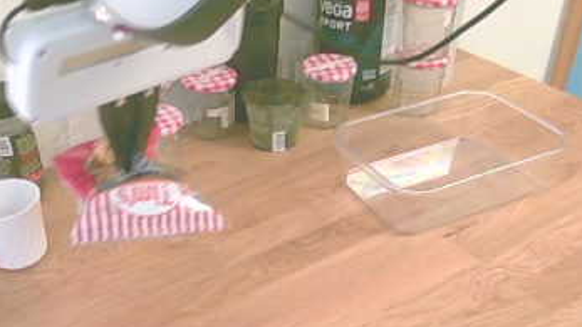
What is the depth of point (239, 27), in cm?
55.8
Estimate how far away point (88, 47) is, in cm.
48.4
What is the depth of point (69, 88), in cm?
49.8
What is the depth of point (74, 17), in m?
0.476
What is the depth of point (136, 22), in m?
0.341
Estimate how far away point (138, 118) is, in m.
0.574
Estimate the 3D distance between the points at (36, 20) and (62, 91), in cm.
5.6
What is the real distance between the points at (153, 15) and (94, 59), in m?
0.174
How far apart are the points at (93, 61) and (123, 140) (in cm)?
9.8
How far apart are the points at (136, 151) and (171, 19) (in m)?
0.277
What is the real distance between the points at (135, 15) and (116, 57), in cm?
17.4
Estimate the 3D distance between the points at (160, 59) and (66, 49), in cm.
8.8
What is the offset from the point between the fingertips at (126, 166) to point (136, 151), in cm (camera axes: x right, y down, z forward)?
1.2, -1.2, -2.3
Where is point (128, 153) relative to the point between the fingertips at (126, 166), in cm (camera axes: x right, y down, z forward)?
0.5, -1.0, -2.9
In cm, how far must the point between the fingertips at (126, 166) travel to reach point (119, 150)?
4.0
